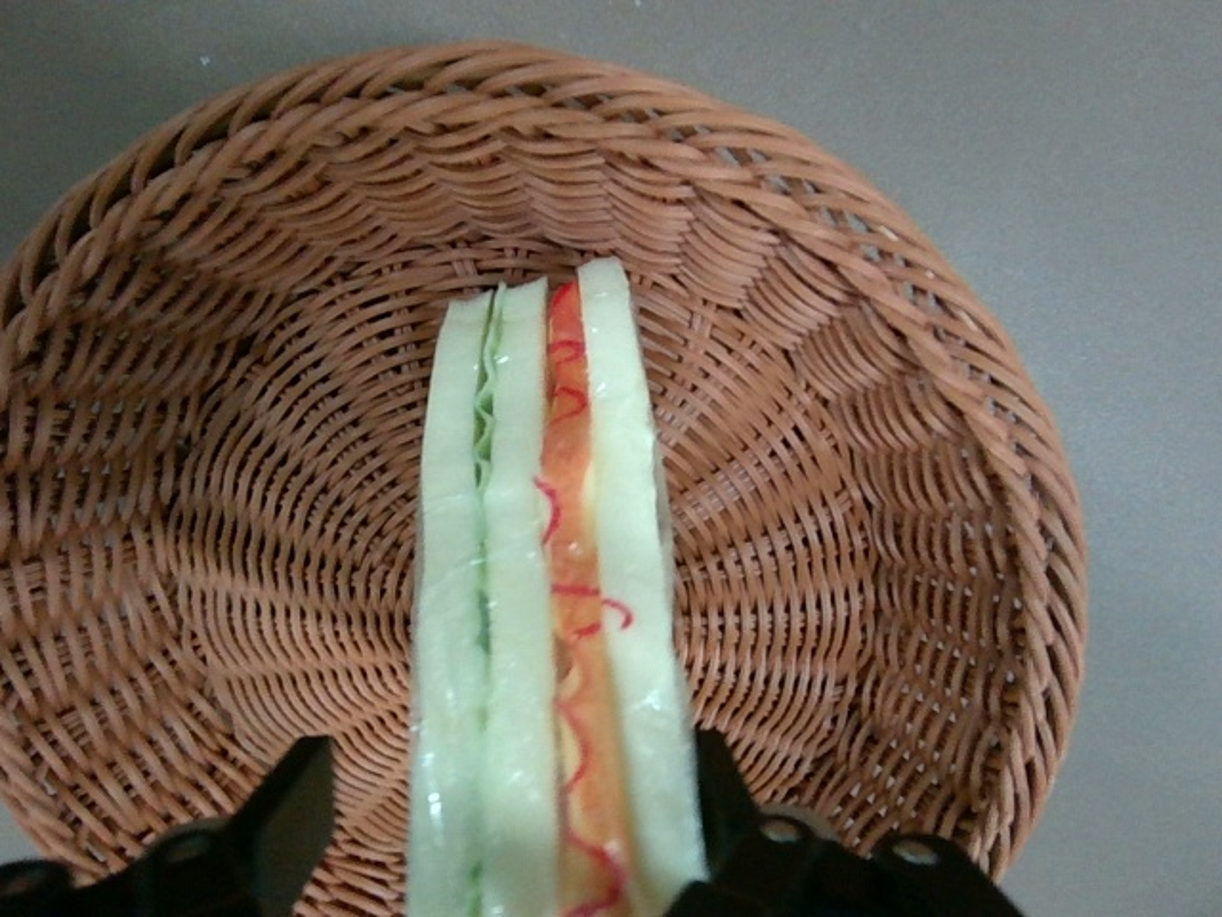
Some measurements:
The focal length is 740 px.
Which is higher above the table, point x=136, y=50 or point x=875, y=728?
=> point x=875, y=728
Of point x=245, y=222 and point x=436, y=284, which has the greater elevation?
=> point x=245, y=222
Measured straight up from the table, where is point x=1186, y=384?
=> approx. 0.0 centimetres
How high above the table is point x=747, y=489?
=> approx. 1.9 centimetres
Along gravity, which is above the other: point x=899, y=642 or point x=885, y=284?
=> point x=885, y=284
